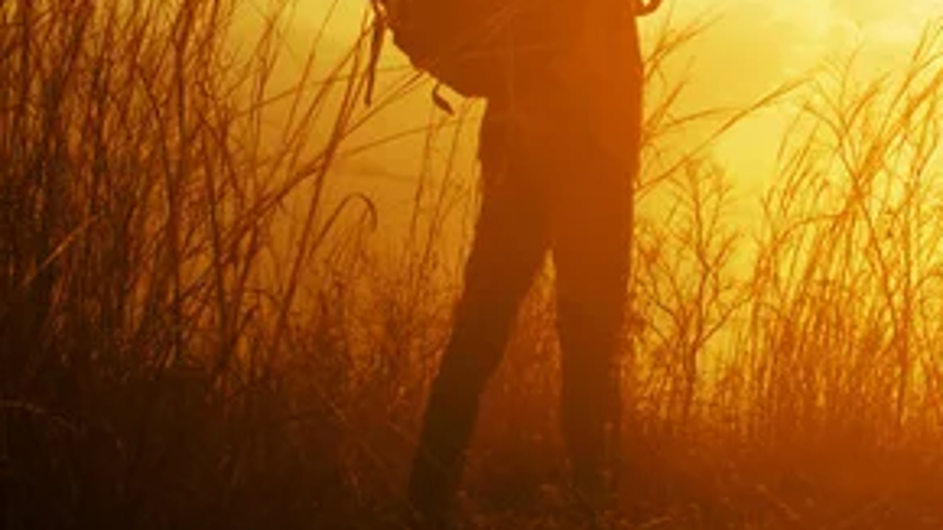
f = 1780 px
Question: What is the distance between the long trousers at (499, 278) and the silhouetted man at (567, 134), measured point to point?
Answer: 37 cm.

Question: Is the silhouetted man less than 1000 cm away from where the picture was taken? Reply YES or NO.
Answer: YES.

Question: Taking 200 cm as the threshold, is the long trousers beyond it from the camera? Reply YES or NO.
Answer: YES.

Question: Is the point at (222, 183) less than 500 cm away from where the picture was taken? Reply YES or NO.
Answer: YES.

